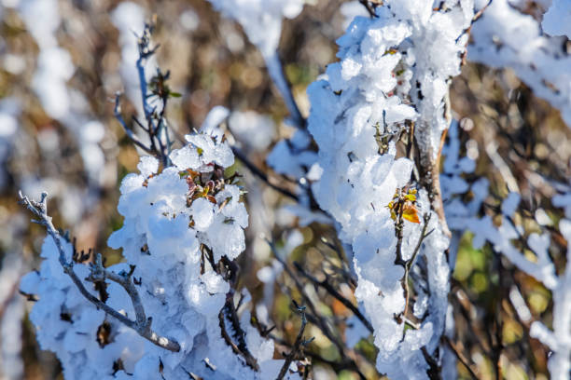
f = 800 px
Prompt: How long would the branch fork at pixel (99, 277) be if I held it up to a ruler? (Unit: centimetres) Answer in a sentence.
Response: That's around 10.0 cm.

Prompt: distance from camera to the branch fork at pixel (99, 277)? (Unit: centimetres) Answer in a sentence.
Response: The depth is 35.3 cm.

